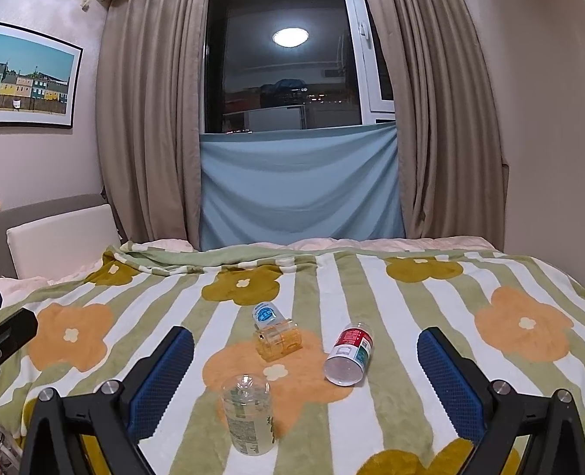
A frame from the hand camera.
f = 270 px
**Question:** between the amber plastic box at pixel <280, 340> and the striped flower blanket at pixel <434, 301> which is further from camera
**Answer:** striped flower blanket

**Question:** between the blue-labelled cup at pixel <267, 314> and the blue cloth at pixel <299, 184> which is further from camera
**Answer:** blue cloth

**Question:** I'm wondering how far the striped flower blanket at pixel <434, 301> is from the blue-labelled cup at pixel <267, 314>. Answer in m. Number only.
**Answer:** 0.397

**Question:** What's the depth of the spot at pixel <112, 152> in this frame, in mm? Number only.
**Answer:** 1127

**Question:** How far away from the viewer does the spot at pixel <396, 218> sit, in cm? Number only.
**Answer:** 134.9

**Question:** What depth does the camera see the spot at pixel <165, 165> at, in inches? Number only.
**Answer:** 44.3

